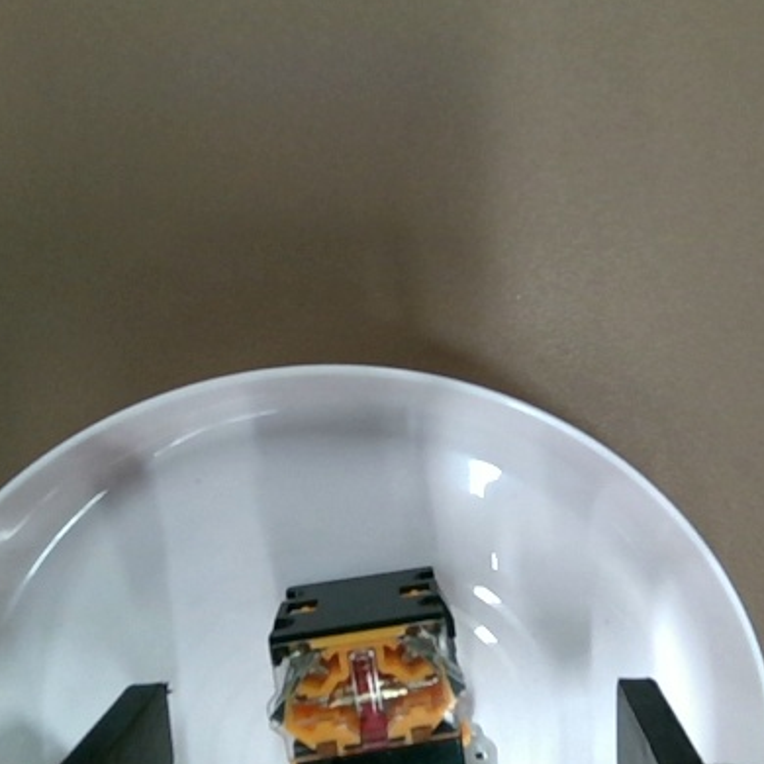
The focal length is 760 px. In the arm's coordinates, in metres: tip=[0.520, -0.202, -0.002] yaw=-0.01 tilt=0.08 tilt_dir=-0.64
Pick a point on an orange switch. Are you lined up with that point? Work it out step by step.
Orange switch: pixel (375, 719)
Spot straight below the gripper: (393, 694)
Gap right in the picture ≈ -0.003 m
Gap up in the picture ≈ 0.009 m, after correcting for the viewing angle (in raw pixels, the point is below the landing spot)
Picture right, in the arm's axes = (cos(yaw), sin(yaw)) = (cos(-0.01), sin(-0.01)) = (1.000, -0.010)
Picture up, in the arm's axes = (-sin(yaw), cos(yaw)) = (0.010, 1.000)
Move = gap right · picture right + gap up · picture up = -0.003 · (1.000, -0.010) + 0.009 · (0.010, 1.000) = (-0.003, 0.009) m
Target = tip + move = (0.520, -0.202) + (-0.003, 0.009) = (0.517, -0.193) m
Length of the move = √((-0.003)² + 0.009²) = 0.009 m
Lined up (within 0.02 m)? 0.009 < 0.02, so yes
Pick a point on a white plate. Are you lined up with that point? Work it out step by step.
White plate: pixel (69, 535)
Spot straight below the gripper: (393, 694)
Gap right in the picture ≈ -0.064 m
Gap up in the picture ≈ 0.038 m
Picture right, in the arm's axes = (cos(yaw), sin(yaw)) = (cos(-0.01), sin(-0.01)) = (1.000, -0.010)
Picture up, in the arm's axes = (-sin(yaw), cos(yaw)) = (0.010, 1.000)
Move = gap right · picture right + gap up · picture up = -0.064 · (1.000, -0.010) + 0.038 · (0.010, 1.000) = (-0.064, 0.039) m
Target = tip + move = (0.520, -0.202) + (-0.064, 0.039) = (0.456, -0.163) m
Length of the move = √((-0.064)² + 0.039²) = 0.075 m
Lined up (within 0.02 m)? 0.075 ≥ 0.02, so no
